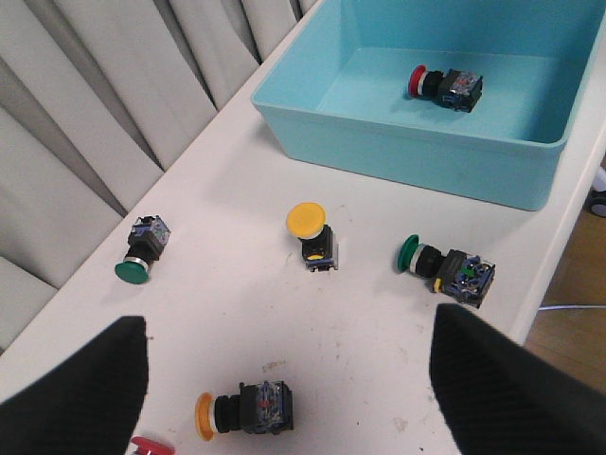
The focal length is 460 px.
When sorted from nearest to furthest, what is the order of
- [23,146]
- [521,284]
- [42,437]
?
[42,437] < [521,284] < [23,146]

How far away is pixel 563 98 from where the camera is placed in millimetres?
499

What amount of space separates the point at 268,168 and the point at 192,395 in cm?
27.2

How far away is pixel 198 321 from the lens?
0.477 metres

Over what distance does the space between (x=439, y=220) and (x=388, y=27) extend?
0.978ft

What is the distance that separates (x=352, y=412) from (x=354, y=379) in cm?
2.6

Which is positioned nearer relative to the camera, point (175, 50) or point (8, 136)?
point (8, 136)

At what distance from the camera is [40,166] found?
0.491m

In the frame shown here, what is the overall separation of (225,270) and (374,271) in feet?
0.537

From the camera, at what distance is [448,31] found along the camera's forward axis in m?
0.583

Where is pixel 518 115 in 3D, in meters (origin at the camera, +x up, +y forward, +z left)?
(0.098, 0.505, -0.232)

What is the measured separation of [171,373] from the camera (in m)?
0.451

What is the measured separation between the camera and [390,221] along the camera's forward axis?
1.570 ft

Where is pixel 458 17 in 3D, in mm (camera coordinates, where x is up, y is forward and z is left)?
(227, 562, -187)

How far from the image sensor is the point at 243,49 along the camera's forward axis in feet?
2.245

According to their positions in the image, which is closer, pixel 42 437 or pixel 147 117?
pixel 42 437

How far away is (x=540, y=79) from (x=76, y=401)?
572mm

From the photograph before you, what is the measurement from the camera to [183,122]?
0.622 m

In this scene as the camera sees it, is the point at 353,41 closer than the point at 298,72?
No

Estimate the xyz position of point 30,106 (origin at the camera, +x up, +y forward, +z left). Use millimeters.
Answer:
(101, 476, 277)

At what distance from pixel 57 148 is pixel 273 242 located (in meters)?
0.257

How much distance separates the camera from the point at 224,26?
0.635 m

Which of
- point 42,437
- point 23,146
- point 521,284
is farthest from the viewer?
point 23,146
